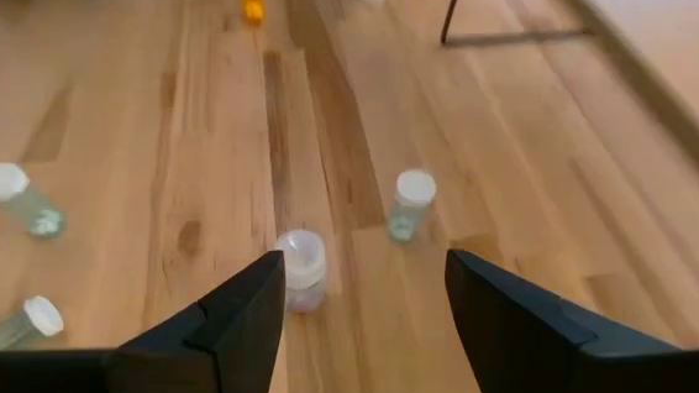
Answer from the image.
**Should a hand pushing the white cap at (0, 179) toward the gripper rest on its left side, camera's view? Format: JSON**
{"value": "yes"}

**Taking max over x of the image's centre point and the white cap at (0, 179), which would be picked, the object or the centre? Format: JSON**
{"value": "the centre"}

